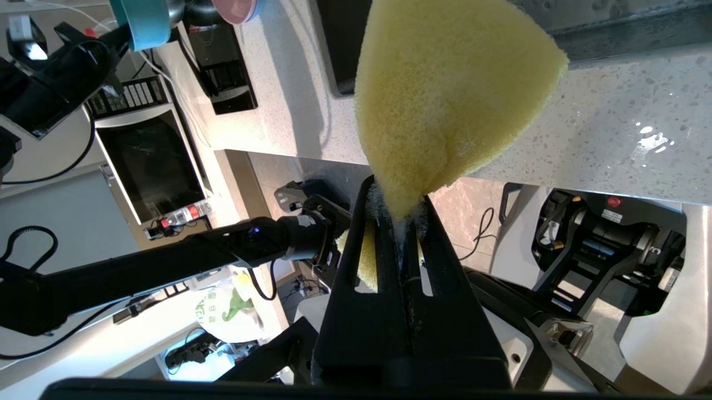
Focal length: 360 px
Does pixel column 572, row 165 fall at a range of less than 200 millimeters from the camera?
No
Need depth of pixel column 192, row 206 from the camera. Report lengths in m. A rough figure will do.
1.47 meters
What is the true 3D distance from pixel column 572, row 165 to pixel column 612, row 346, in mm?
1017 millimeters
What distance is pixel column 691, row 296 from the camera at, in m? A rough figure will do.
0.78 meters
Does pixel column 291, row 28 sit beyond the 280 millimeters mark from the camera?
Yes
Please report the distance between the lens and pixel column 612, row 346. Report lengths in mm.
1012 millimeters
